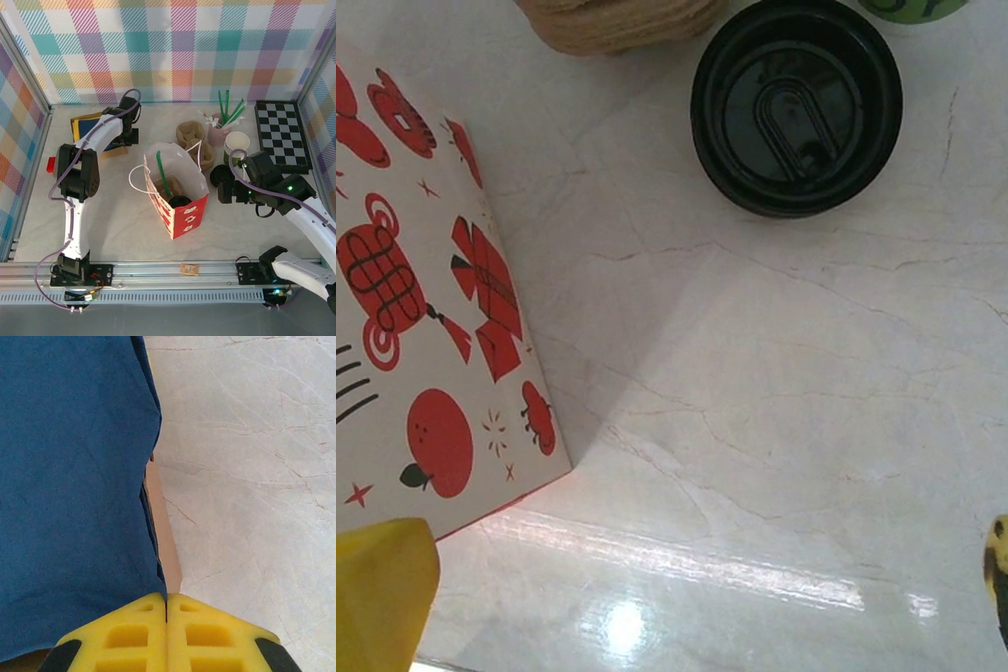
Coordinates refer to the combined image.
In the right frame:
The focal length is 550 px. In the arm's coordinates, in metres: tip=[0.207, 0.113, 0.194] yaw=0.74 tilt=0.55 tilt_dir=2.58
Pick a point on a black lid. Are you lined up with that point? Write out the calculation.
Black lid: pixel (794, 104)
Going straight down, the gripper lands at: (768, 434)
Gap right in the picture ~ 0.016 m
Gap up in the picture ~ 0.153 m
Picture right, in the arm's axes = (cos(yaw), sin(yaw)) = (cos(0.74), sin(0.74)) = (0.738, 0.674)
Picture up, in the arm's axes = (-sin(yaw), cos(yaw)) = (-0.674, 0.738)
Move = gap right * picture right + gap up * picture up = 0.016 * (0.738, 0.674) + 0.153 * (-0.674, 0.738) = (-0.091, 0.124) m
Goal = tip + move = (0.207, 0.113) + (-0.091, 0.124) = (0.116, 0.237) m
Distance to move = sqrt((-0.091)**2 + 0.124**2) = 0.154 m
Lined up (within 0.02 m)? 0.154 >= 0.02, so no
